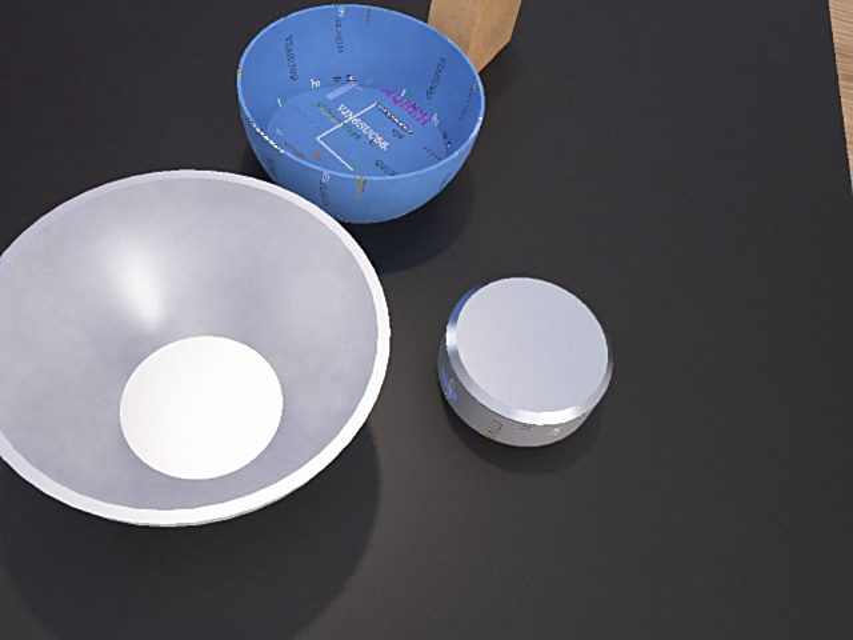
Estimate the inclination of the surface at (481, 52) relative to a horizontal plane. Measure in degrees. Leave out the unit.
90
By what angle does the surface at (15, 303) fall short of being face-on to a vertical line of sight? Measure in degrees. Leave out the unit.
70
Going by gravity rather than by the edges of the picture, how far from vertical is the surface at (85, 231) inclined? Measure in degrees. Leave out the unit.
20
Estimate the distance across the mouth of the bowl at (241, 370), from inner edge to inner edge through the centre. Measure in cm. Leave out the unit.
15
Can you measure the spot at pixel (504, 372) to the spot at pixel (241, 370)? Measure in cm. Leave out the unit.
13
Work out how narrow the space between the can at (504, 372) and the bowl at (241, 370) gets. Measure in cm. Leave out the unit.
5
